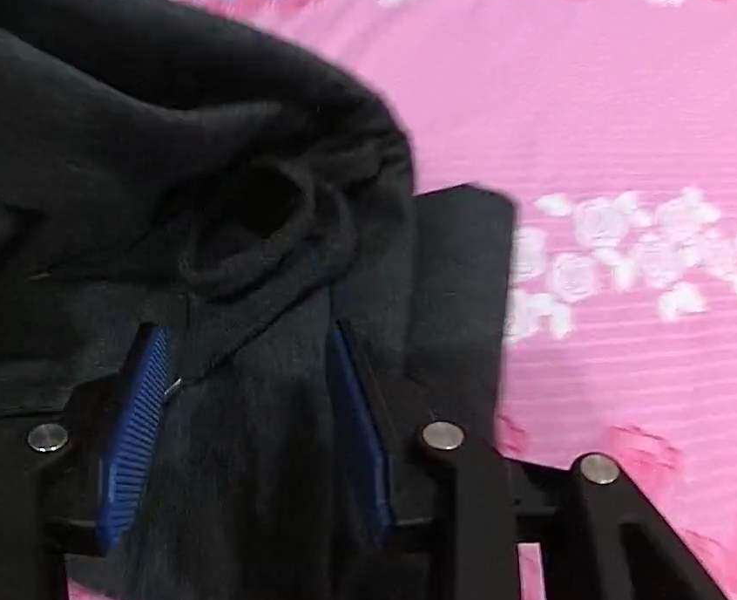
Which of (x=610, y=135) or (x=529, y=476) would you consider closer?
(x=529, y=476)

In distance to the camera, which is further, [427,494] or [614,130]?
[614,130]

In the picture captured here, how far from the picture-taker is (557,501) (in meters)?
0.079

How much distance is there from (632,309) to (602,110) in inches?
4.33

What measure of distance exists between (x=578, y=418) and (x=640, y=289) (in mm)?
57

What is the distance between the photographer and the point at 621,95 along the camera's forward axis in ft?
0.798

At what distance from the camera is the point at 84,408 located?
0.083 metres

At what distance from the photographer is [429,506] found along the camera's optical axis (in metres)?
0.075

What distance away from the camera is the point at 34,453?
0.224 ft

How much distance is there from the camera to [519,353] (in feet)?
0.599

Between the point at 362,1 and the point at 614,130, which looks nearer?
the point at 614,130

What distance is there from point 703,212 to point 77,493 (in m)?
0.243

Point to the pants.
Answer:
(91, 100)

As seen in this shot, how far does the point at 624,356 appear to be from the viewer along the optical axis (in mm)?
177

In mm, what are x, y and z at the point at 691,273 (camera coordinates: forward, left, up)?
(189, -132, 3)

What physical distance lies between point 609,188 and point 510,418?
10.9cm

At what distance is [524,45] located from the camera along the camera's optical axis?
10.61 inches

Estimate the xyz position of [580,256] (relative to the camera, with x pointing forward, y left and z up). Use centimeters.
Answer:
(19.8, -8.4, 1.3)
